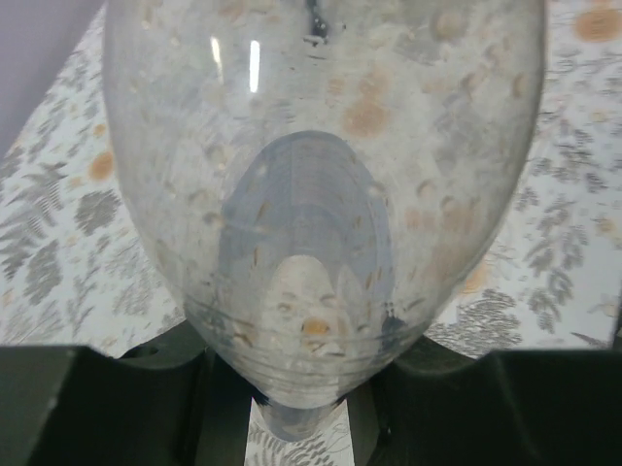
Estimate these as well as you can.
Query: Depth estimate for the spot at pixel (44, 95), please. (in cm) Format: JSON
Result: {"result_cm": 55.3}
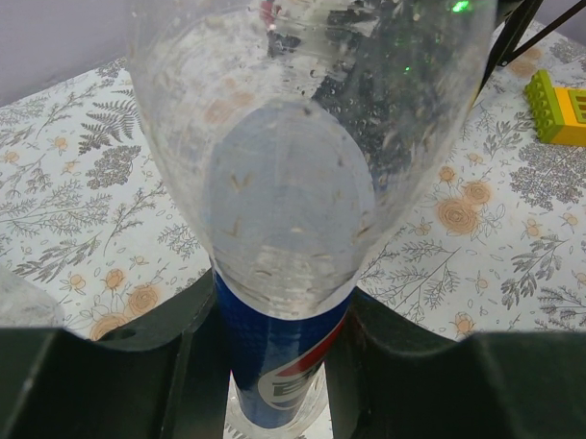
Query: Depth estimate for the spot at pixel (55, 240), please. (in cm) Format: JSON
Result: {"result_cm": 38.6}
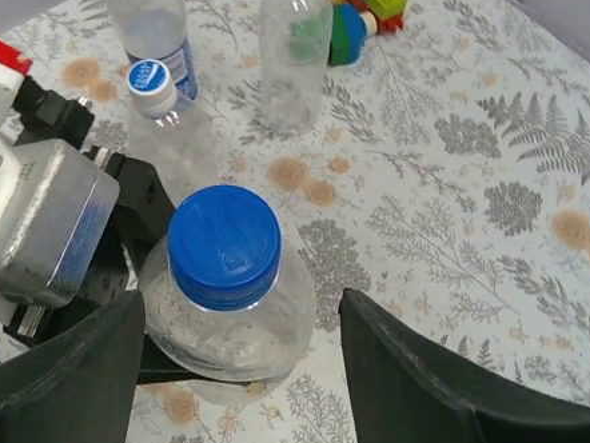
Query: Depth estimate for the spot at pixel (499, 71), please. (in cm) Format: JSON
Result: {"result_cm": 62.5}
